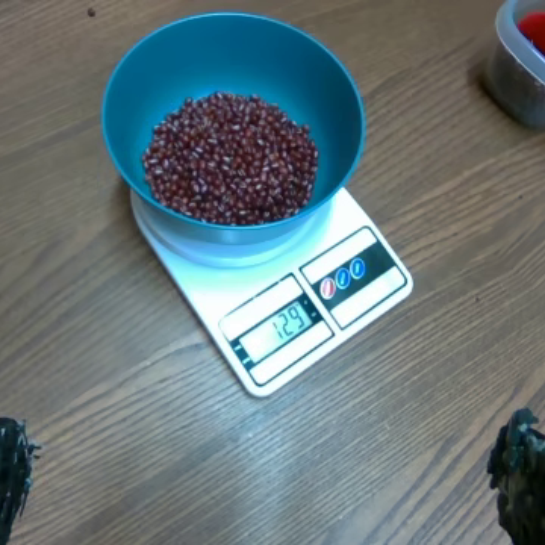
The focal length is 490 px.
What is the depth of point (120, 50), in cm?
44.9
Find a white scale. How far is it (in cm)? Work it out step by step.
Position in the image: (285, 294)
Edge pixels: (190, 301), (346, 192)
Apparent size = √((346 - 190)² + (301 - 192)²) = 190 px
Actual size ≈ 14.8 cm
Depth = focal length · actual size / apparent size = 490 · 14.8 / 190 = 38.2 cm
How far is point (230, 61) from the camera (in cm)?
36.5
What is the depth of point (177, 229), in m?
0.31
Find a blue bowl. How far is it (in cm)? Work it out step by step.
Position in the image: (241, 53)
Edge pixels: (148, 37), (317, 206)
Apparent size = √((317 - 148)² + (206 - 37)²) = 239 px
Actual size ≈ 16.1 cm
Depth = focal length · actual size / apparent size = 490 · 16.1 / 239 = 33.0 cm
